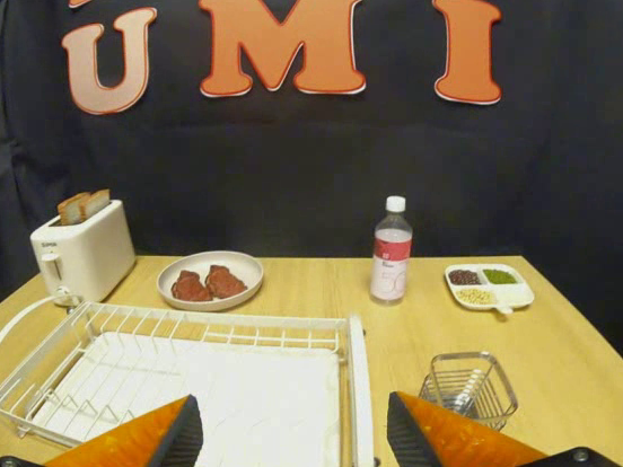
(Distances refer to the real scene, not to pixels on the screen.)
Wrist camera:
Operator: Find the distance between the point at <271, 380> and the point at <40, 42>. A rough figure will do.
Robot: roughly 1021 mm
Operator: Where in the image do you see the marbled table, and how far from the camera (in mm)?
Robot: not found
Operator: Would the table at <572, 372> be more than 810 mm from the camera in this shot? (Y/N)
Robot: N
Operator: need distance the point at <356, 96> to the point at <91, 77>
A rough figure will do.
Robot: roughly 606 mm
Operator: Can you see a rack? (Y/N)
Robot: Y
